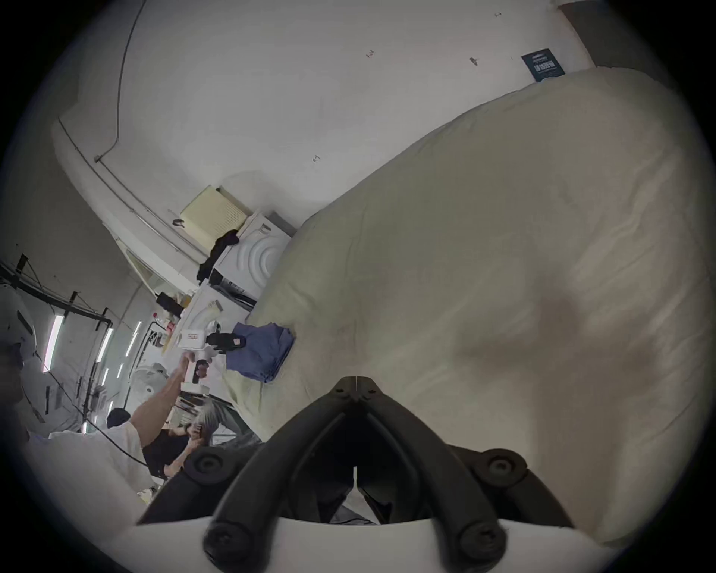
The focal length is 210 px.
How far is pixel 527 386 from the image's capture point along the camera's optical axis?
13.1 centimetres

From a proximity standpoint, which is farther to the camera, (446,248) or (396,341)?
(446,248)

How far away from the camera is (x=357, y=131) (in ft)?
2.889

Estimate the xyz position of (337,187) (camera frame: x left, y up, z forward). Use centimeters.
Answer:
(12.5, 60.7, 120.6)

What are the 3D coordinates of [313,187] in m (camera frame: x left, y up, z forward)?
(0.286, 0.639, 1.254)

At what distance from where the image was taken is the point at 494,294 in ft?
0.661

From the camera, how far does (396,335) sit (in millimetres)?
275

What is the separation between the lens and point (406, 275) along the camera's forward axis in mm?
327

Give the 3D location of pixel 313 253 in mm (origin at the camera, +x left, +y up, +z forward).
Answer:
(171, 126, 788)

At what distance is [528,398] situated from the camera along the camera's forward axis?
0.124 m

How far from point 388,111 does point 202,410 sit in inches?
80.41

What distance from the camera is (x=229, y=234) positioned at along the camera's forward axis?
3.977ft

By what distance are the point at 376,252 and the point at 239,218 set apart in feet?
4.888

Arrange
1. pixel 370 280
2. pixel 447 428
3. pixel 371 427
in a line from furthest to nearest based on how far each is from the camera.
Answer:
1. pixel 370 280
2. pixel 447 428
3. pixel 371 427

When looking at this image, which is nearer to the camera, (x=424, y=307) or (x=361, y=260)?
(x=424, y=307)

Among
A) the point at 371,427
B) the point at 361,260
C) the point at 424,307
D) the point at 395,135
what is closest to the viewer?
the point at 371,427

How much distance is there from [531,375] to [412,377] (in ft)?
0.424

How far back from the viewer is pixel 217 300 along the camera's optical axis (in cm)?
106.1

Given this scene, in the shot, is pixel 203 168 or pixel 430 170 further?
pixel 203 168

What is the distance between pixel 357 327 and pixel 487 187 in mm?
330

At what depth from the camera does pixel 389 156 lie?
94.9 centimetres

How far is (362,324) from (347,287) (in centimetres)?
12.0

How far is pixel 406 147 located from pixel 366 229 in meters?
0.671
